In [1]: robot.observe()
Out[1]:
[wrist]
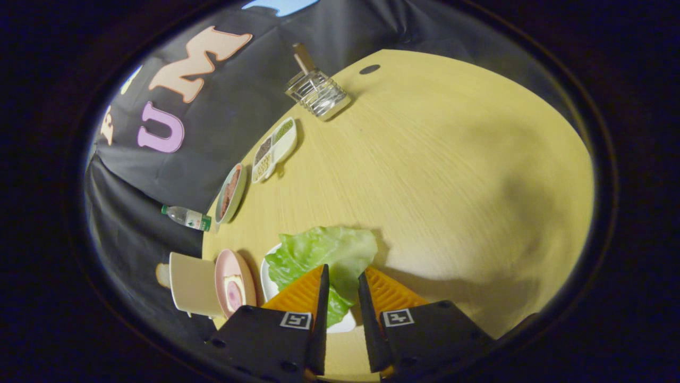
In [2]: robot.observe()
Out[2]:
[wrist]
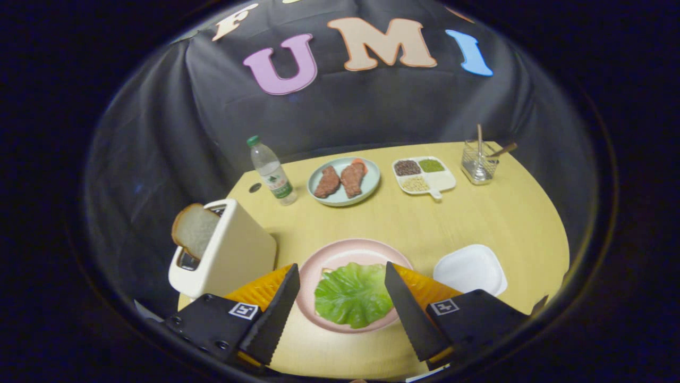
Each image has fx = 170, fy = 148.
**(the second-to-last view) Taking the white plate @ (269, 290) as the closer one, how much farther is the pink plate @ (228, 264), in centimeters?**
10.8 centimeters.

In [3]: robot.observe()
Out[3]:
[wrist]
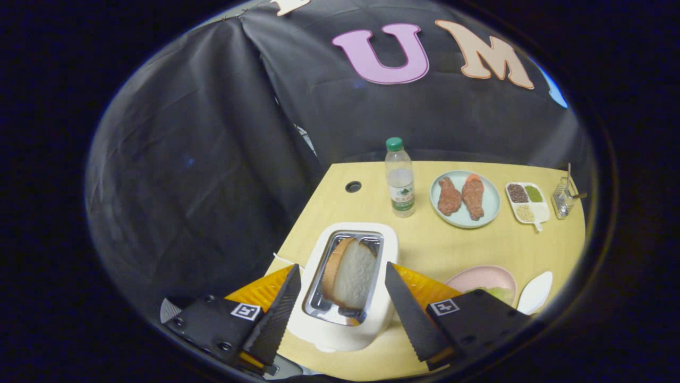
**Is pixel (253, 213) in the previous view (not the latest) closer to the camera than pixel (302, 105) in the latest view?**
Yes.

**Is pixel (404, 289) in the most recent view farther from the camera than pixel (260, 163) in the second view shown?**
No.

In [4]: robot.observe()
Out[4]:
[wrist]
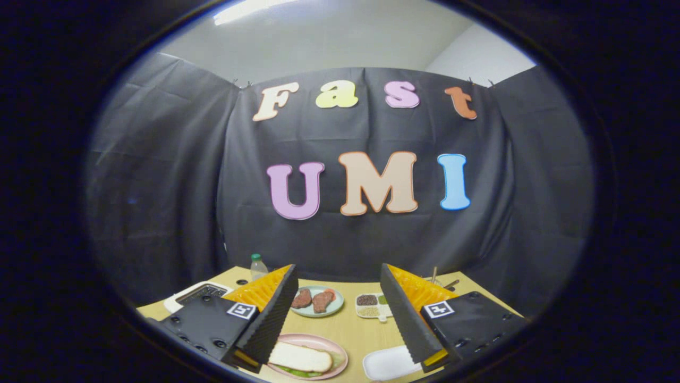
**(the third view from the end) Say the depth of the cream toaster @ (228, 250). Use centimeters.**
21.6 centimeters.

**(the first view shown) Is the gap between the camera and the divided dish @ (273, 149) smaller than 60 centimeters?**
Yes.

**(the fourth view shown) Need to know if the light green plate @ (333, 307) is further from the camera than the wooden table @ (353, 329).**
Yes.

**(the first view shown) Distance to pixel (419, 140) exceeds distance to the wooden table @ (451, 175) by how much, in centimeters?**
3.6 centimeters.

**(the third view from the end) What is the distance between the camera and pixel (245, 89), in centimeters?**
52.8 centimeters.

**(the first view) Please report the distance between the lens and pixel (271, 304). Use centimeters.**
7.9 centimeters.

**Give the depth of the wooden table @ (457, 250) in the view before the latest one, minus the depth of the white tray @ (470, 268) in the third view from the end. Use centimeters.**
8.1 centimeters.

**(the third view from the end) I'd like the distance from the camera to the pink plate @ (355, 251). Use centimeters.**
32.7 centimeters.

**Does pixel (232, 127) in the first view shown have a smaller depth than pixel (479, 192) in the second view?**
No.

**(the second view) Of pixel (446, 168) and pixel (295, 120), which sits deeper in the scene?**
Pixel (295, 120).

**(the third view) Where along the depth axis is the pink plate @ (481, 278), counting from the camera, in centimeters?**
23.3 centimeters.

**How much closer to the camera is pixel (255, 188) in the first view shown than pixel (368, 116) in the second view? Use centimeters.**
24.6 centimeters.

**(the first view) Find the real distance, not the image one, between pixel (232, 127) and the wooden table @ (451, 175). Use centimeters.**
76.9 centimeters.

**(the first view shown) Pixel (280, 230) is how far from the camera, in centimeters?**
25.8 centimeters.

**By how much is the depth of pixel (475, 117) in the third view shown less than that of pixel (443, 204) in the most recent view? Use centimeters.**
34.1 centimeters.

